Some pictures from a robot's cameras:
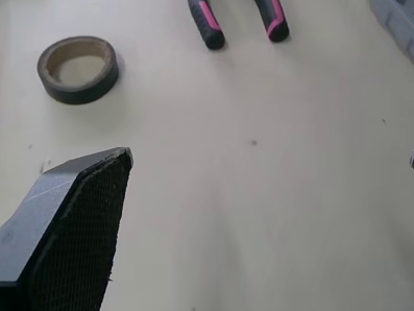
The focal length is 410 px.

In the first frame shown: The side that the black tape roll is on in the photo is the left.
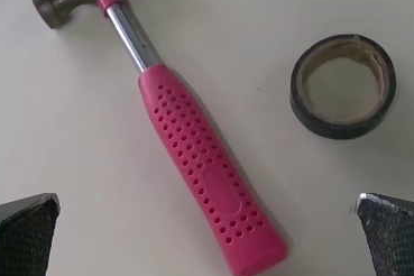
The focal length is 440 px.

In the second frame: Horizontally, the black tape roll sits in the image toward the right.
